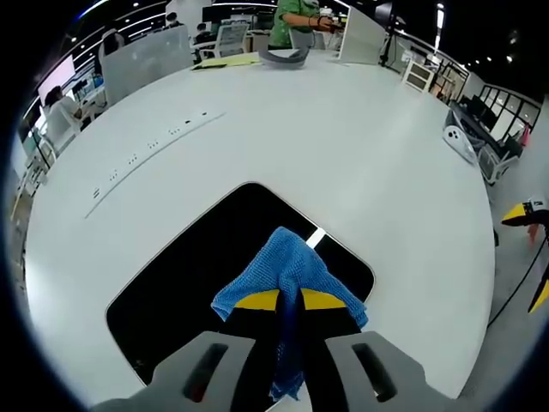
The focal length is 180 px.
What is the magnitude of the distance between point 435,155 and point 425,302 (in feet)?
1.045

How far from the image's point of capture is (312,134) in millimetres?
250

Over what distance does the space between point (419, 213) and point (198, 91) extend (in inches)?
20.16

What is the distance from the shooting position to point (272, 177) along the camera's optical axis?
197 mm

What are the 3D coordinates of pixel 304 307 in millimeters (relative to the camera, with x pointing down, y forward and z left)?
(51, 85, -11)

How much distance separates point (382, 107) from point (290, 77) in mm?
262

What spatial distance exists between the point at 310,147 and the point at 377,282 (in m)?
0.183

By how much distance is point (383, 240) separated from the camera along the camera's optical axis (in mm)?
166

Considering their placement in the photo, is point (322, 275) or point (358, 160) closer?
point (322, 275)

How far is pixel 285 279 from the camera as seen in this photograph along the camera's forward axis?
11.4cm

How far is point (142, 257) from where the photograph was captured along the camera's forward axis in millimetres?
135

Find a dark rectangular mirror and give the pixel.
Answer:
(196, 257)

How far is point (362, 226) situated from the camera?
0.173 m

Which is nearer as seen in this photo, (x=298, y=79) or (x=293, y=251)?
(x=293, y=251)

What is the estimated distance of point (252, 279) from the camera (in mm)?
112

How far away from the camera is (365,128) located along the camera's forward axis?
0.281 metres

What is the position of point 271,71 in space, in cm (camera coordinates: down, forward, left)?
(-42.7, 43.7, 4.0)

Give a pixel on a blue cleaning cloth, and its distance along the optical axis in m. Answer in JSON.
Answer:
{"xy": [290, 267], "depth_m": 0.118}

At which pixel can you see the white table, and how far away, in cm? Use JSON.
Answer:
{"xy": [360, 155], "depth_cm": 23.4}
